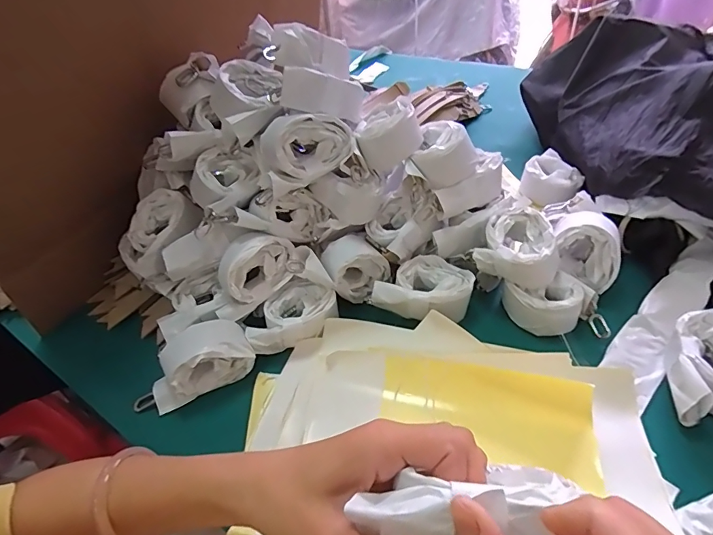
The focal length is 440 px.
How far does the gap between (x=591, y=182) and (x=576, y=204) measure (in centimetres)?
9.3

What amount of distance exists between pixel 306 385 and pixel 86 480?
0.792 ft

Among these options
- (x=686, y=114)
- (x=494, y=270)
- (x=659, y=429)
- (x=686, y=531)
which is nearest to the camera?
(x=686, y=531)

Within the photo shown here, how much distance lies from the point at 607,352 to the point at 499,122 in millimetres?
653

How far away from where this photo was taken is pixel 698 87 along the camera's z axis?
61.4 cm

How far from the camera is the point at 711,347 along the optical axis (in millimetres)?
446

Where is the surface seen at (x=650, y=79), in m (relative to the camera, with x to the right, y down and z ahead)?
(0.455, -0.290, 0.675)

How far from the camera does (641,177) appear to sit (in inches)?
22.56

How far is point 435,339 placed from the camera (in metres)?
0.49

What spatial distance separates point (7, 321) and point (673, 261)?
0.93 meters

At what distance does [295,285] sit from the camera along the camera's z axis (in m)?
0.55

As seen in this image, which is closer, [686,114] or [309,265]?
[309,265]

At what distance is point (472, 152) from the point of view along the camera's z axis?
51.3 centimetres

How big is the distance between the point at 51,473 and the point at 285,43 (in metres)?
0.45

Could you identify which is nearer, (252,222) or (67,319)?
(252,222)

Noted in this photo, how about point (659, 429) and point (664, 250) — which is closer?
point (659, 429)

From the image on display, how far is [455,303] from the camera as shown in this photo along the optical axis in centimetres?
51.8

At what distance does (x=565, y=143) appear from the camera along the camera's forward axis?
0.72m

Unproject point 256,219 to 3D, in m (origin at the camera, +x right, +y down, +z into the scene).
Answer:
(-0.119, -0.057, 0.516)

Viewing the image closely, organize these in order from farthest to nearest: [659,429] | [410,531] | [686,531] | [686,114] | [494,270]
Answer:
[686,114] > [494,270] > [659,429] > [686,531] > [410,531]

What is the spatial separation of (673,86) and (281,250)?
0.62 meters

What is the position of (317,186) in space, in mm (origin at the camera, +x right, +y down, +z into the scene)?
(-49, -102, 549)

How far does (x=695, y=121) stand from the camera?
1.939 ft
